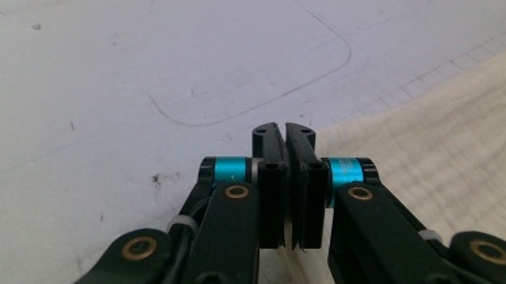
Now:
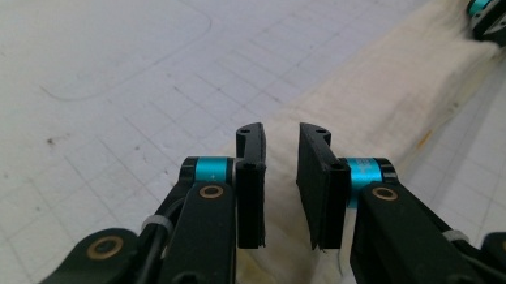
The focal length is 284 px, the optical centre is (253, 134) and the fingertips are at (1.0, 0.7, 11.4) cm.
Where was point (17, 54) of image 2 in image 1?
[129, 46]
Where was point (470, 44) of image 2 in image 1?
out of view
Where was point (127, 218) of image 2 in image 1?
out of view
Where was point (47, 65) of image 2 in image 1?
[159, 69]
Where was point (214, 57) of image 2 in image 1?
[357, 103]
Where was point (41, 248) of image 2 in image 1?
out of view
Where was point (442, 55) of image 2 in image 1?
out of view
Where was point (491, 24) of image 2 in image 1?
out of view
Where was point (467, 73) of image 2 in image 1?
out of view
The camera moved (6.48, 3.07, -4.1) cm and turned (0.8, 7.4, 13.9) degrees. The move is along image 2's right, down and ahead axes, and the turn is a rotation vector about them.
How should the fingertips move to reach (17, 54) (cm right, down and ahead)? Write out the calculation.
Match in image 1: (129, 46)
Lens distortion: small
Corrected for the turn = (129, 46) rotated by (-0.8, -7.4, -13.9) degrees = (64, 83)
Disparity in x = 64 - 17 = 47 px
Pixels from centre = 64 - 253 = -189 px
Depth = (focal length * move right - pixels from centre * move ahead) / disparity = (284 * 6.48 - (-189) * (-4.1)) / 47 = (1840.32 - 774.9) / 47 = 1065.42 / 47 = 22.7 cm
Right of the camera ≈ -19.1 cm
Down from the camera ≈ -6.5 cm
From the fingertips = (right, down, depth) - fingertips = (-19.1, -6.5, 22.7) - (1.0, 0.7, 11.4) = (-20.1, -7.2, 11.3) cm
Between the fingers? no
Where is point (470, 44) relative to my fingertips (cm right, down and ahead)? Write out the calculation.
Match in image 1: out of view, so can't triangulate
Estimated depth ≈ 21.1 cm
Right of the camera ≈ 16.3 cm
Down from the camera ≈ -6.7 cm
From the fingertips = (right, down, depth) - fingertips = (16.3, -6.7, 21.1) - (1.0, 0.7, 11.4) = (15.3, -7.4, 9.7) cm
Between the fingers? no
